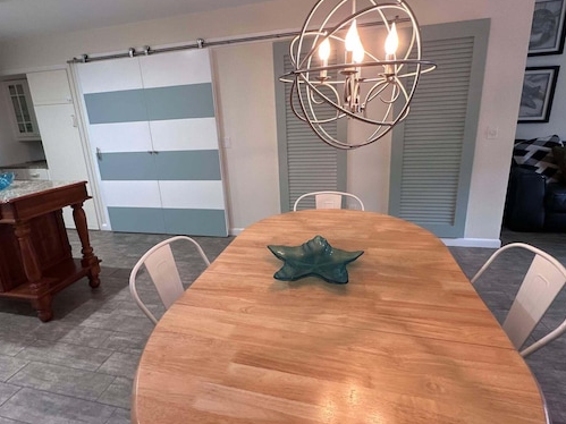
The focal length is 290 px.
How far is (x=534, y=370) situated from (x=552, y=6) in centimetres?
386

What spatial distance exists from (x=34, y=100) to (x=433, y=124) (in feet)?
15.1

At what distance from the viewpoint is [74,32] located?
308cm

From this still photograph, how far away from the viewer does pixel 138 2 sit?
2471 millimetres

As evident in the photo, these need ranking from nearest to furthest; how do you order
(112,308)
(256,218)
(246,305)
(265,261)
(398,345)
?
1. (398,345)
2. (246,305)
3. (265,261)
4. (112,308)
5. (256,218)

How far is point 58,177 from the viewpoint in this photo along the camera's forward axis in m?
3.76

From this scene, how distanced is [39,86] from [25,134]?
3.93 feet

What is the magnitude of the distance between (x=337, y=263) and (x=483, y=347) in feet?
1.66

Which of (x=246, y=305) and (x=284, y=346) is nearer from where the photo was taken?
(x=284, y=346)

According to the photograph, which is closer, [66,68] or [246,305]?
[246,305]

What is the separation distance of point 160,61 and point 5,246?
2169 mm

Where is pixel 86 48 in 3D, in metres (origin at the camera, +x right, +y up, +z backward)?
(-2.23, 1.87, -3.10)

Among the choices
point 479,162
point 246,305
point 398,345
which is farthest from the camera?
point 479,162

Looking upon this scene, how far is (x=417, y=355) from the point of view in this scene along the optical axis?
32.3 inches

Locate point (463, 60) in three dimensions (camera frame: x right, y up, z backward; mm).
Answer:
(1561, 1325, -2496)

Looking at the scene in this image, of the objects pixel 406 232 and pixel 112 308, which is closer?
pixel 406 232

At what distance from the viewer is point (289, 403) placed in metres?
0.70

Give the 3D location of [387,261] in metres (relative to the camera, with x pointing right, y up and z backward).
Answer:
(0.45, -0.21, -1.29)

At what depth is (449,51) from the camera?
249cm

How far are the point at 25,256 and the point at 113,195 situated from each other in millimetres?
1760

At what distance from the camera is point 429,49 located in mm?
2518

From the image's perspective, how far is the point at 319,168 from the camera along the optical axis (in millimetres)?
3041

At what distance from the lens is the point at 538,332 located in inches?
74.4
